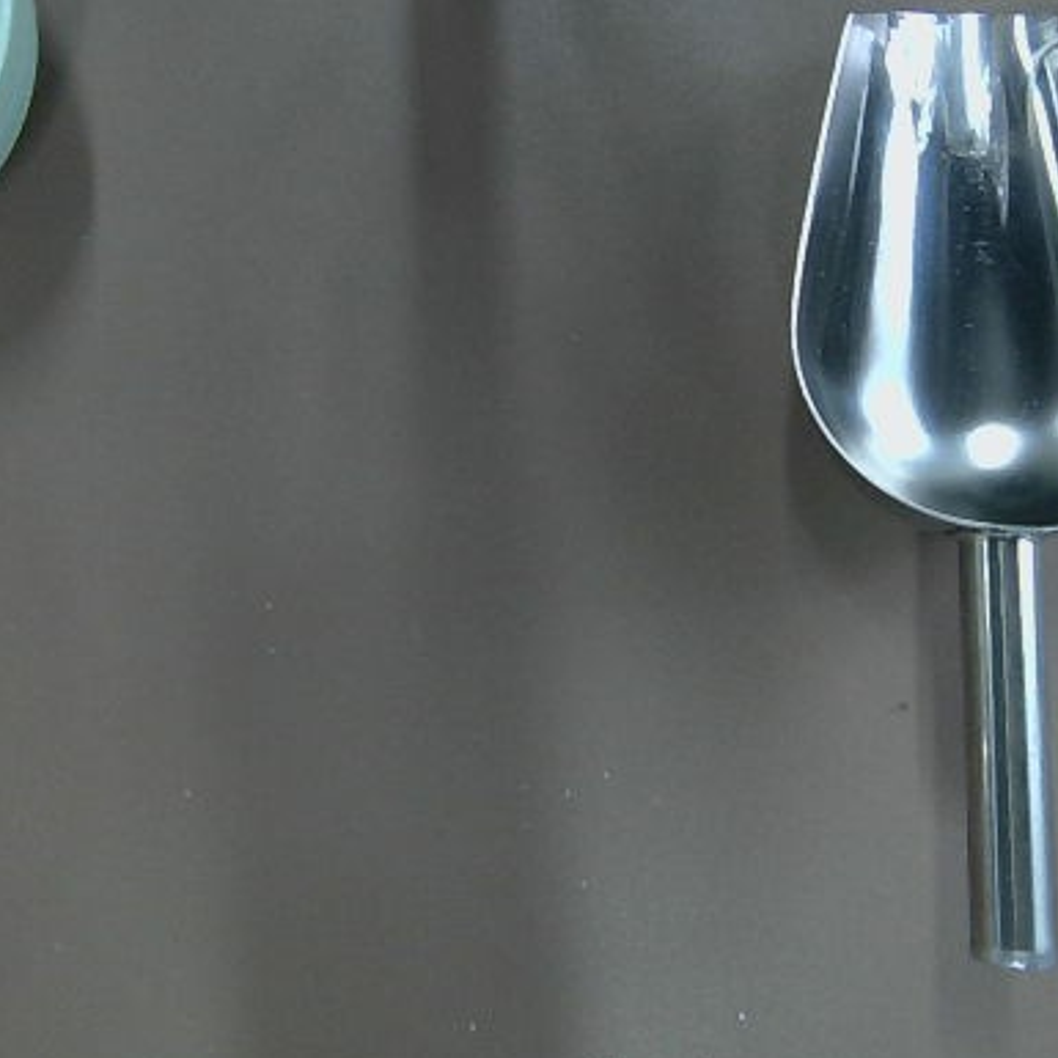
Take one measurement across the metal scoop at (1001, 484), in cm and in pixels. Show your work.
True size ≈ 23.5 cm
Edge pixels: (1001, 15), (1001, 965)
Apparent size = 965 - 15 = 950 px
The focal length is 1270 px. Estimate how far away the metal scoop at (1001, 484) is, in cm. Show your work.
Distance = focal length * true size / apparent size = 1270 * 23.5 / 950 = 31.4 cm
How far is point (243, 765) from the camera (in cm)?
34.3
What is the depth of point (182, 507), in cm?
35.0
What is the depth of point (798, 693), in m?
0.336
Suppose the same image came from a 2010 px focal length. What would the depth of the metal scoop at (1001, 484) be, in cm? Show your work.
Distance = focal length * true size / apparent size = 2010 * 23.5 / 950 = 49.7 cm
